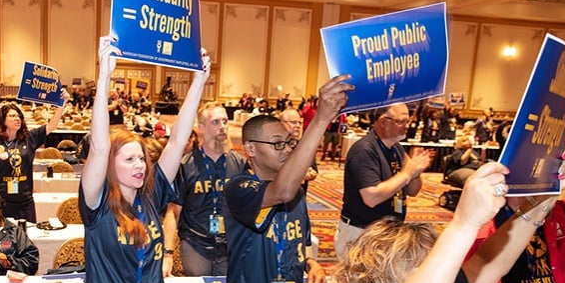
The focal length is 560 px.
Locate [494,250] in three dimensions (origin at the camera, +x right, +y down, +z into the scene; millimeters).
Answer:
(666, 341, 1759)

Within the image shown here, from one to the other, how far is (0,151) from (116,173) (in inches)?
125

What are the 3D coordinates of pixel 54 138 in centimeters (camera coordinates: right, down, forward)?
(-464, -6, 1137)

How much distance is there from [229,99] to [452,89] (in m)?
9.59

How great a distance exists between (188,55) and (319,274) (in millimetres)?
1273

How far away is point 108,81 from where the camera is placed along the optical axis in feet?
6.98

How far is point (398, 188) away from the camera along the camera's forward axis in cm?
347

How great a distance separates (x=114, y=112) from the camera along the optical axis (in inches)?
438

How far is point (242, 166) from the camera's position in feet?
12.7

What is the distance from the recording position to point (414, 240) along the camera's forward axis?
1366 mm

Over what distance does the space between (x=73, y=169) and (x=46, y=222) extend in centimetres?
279

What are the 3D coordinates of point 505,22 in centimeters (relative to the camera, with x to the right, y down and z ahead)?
(951, -506, 2384)

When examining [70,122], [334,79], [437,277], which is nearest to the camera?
[437,277]

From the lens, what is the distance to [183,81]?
22.7 metres

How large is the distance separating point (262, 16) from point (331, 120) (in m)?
21.6

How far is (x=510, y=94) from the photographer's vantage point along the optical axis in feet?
81.0

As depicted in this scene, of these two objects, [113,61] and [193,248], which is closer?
[113,61]

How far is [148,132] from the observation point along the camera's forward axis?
9.85 m

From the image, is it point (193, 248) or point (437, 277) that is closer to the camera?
point (437, 277)

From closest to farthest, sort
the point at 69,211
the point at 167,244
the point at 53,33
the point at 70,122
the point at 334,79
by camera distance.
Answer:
the point at 334,79, the point at 167,244, the point at 69,211, the point at 70,122, the point at 53,33

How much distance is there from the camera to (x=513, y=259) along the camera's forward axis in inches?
67.7

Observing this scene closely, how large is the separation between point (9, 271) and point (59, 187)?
324 centimetres

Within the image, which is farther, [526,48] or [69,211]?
[526,48]
